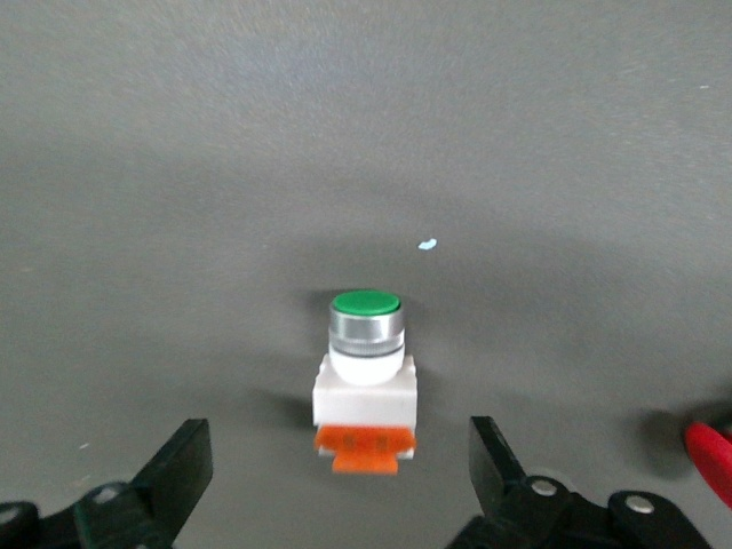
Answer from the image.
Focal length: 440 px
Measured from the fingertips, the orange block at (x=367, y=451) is 0.01 m away.
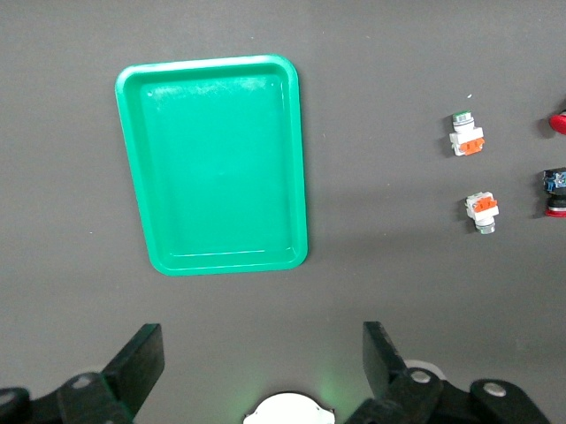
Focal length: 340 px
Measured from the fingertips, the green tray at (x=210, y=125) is 0.43 m away.
